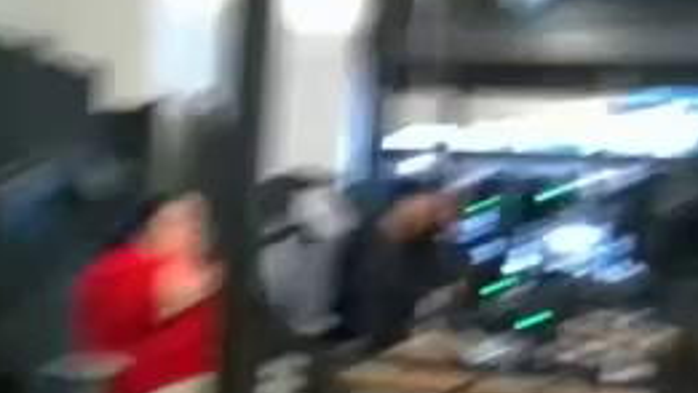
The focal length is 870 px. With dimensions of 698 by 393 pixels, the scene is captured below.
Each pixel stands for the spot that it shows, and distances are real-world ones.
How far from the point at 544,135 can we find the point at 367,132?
0.76 m

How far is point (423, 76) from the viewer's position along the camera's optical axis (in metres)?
3.84

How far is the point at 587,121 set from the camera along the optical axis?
3.75m

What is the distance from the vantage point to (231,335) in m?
0.71

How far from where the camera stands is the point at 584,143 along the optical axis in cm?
373.8

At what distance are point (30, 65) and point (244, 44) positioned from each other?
9.194 feet

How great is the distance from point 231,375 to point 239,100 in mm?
228

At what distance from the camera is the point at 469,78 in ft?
12.54

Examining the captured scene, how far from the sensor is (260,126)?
73.2 centimetres

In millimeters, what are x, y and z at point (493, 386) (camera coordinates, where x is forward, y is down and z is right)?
(1625, 359, 271)

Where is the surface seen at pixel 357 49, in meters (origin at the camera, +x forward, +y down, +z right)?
(3.663, -0.593, 0.030)

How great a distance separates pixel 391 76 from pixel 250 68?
9.600 feet

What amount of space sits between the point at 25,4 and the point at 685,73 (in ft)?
8.89

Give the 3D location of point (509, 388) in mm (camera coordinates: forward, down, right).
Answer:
(1604, 359, 298)

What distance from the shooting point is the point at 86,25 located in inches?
141.96

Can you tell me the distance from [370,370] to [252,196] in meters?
1.07

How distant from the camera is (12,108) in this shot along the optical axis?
318.1cm

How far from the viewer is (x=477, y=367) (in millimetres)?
1752
